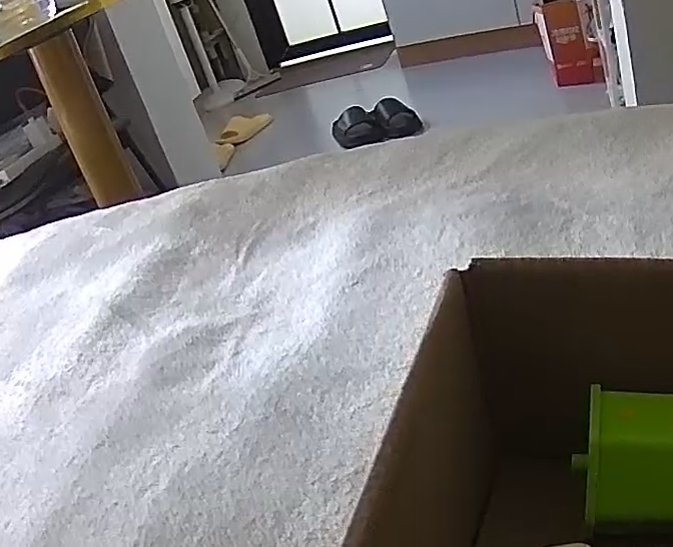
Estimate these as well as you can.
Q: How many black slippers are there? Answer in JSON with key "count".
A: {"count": 2}
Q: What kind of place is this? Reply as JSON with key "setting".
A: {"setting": "indoor room in a home"}
Q: Estimate the distance between the camera and the cardboard box located at 404,460.
A: About 0.188 metres
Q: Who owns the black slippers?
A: I can't tell from the photo who owns the black slippers.
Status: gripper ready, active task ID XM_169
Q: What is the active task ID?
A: XM_169
